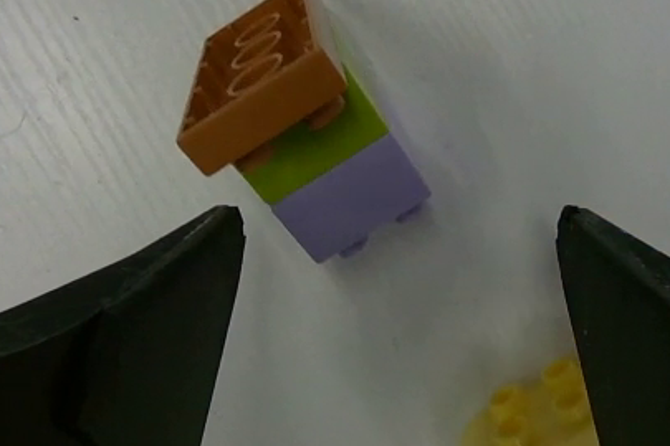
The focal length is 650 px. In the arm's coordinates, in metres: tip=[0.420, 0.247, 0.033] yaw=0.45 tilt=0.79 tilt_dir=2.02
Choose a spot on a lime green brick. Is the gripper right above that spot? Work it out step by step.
Lime green brick: at (305, 152)
Where the gripper would land: (396, 220)
Offset right in the image ~ -0.019 m
Offset up in the image ~ 0.017 m
Image right, in the arm's axes = (cos(yaw), sin(yaw)) = (cos(0.45), sin(0.45)) = (0.900, 0.435)
Image up, in the arm's axes = (-sin(yaw), cos(yaw)) = (-0.435, 0.900)
Move = offset right * image right + offset up * image up = -0.019 * (0.900, 0.435) + 0.017 * (-0.435, 0.900) = (-0.024, 0.007) m
Goal = tip + move = (0.420, 0.247) + (-0.024, 0.007) = (0.396, 0.254) m
Distance to move = sqrt((-0.024)**2 + 0.007**2) = 0.025 m
Lined up (within 0.02 m)? 0.025 >= 0.02, so no
